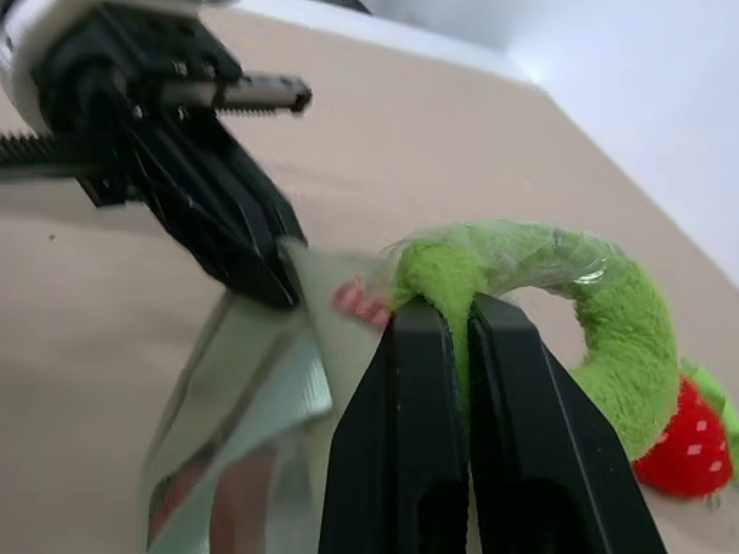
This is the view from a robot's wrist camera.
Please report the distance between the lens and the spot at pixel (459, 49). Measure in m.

0.843 metres, roughly.

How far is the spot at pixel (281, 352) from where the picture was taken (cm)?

Roughly 15.4 centimetres.

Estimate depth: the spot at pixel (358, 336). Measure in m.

Depth: 0.116 metres.

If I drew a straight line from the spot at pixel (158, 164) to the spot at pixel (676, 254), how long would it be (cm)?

approx 59.1 centimetres

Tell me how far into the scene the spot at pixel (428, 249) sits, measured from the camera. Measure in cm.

9.5 centimetres from the camera.

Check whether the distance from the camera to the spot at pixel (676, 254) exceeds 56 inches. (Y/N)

N

